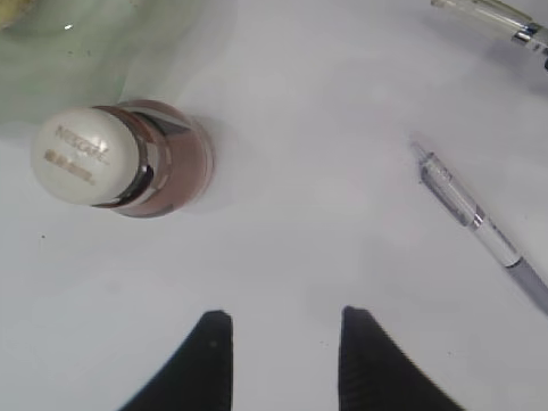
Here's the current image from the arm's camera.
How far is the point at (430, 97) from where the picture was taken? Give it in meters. 0.341 meters from the camera.
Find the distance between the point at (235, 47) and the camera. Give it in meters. I'd estimate 0.339 meters.
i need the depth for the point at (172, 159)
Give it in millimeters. Roughly 232 millimeters from the viewpoint.
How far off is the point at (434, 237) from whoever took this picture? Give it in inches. 13.7 inches from the camera.
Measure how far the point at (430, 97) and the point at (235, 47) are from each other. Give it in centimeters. Around 12.2 centimeters.
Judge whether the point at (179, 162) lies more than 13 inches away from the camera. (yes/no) No
